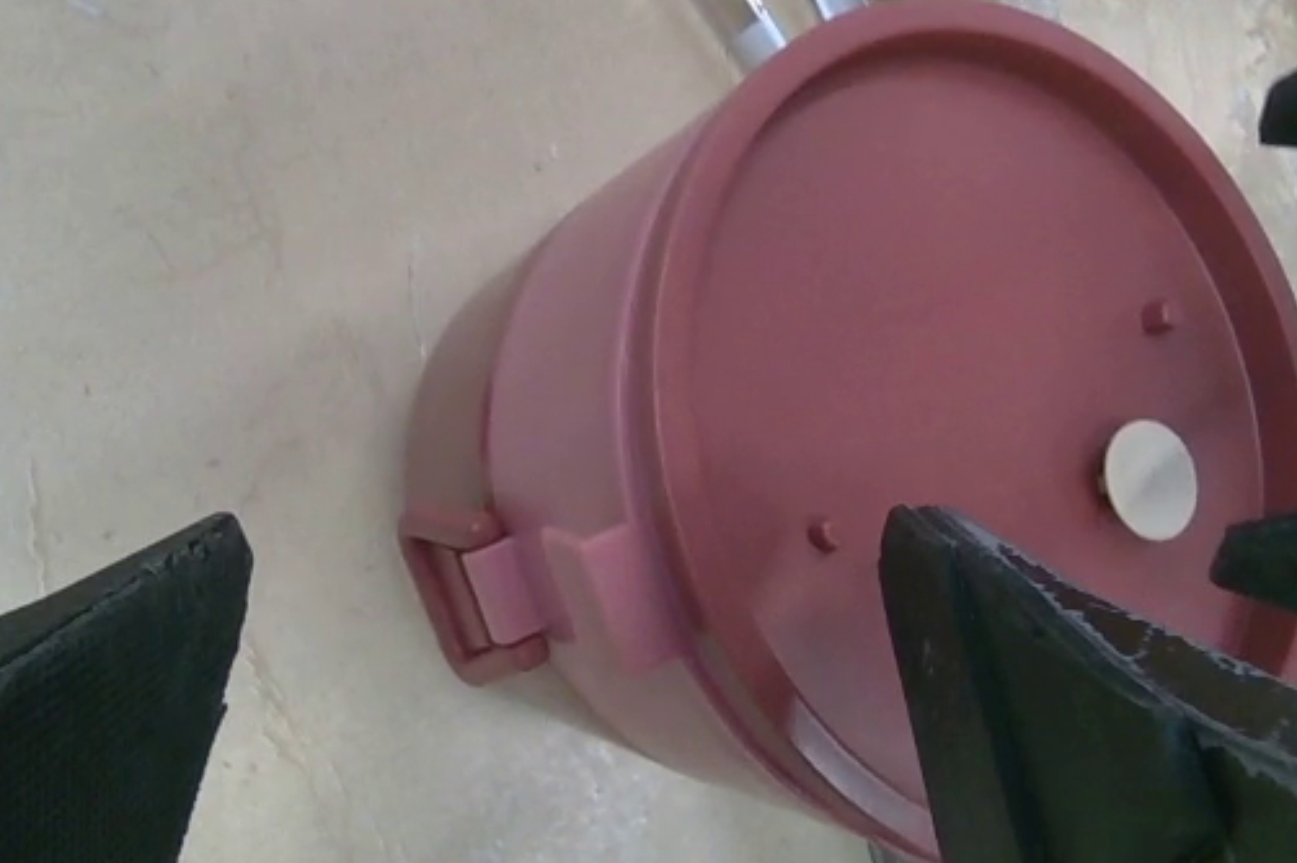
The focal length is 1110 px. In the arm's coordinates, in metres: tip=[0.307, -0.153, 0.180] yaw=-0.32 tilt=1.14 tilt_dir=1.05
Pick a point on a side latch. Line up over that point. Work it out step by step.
Side latch: pixel (564, 592)
Spot straight below the gripper: (538, 535)
Gap right in the picture ~ 0.005 m
Gap up in the picture ~ -0.008 m
Picture right, in the arm's axes = (cos(yaw), sin(yaw)) = (cos(-0.32), sin(-0.32)) = (0.949, -0.315)
Picture up, in the arm's axes = (-sin(yaw), cos(yaw)) = (0.315, 0.949)
Move = gap right * picture right + gap up * picture up = 0.005 * (0.949, -0.315) + (-0.008) * (0.315, 0.949) = (0.002, -0.009) m
Goal = tip + move = (0.307, -0.153) + (0.002, -0.009) = (0.309, -0.162) m
Length of the move = sqrt(0.002**2 + (-0.009)**2) = 0.009 m
Lined up before the move (within 0.02 m)? 0.009 < 0.02, so yes
